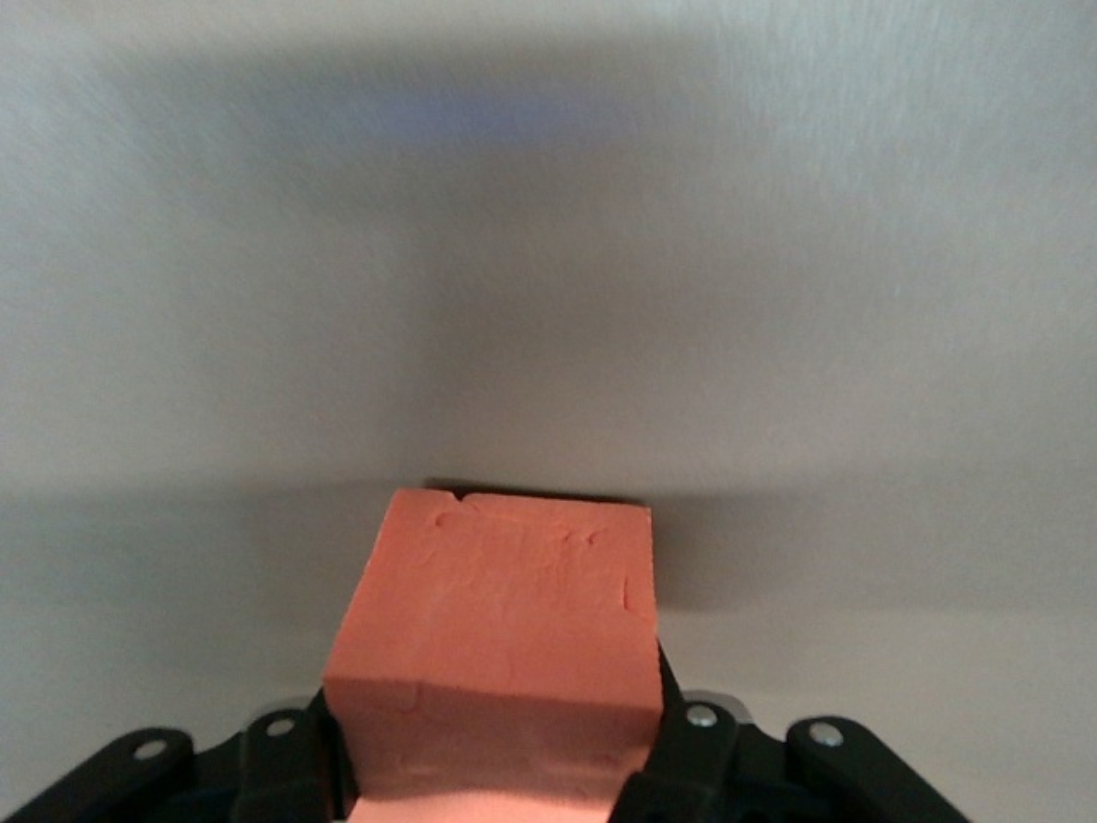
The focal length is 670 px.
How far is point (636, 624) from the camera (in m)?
0.127
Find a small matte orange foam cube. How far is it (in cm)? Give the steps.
Location: (492, 667)
Opposite edges: (335, 643), (657, 648)
Span in pixels = sqrt((657 - 335)^2 + (648 - 643)^2) = 322 px
Actual span ≈ 5.9 cm
Depth = focal length * actual span / span in pixels = 670 * 5.9 / 322 = 12.3 cm
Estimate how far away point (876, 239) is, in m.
0.126
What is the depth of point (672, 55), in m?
0.117
